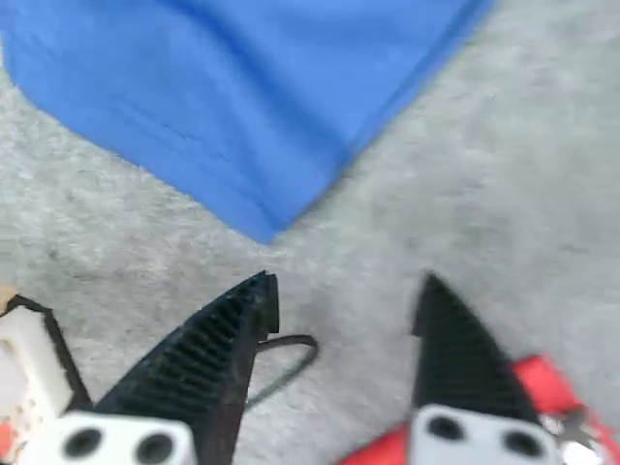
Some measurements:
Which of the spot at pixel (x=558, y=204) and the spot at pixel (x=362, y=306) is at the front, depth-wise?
The spot at pixel (x=558, y=204).

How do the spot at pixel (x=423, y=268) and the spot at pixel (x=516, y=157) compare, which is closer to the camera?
The spot at pixel (x=516, y=157).

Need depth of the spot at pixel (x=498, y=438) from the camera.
About 73 mm.

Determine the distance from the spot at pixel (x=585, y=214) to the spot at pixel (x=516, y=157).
About 34 mm.

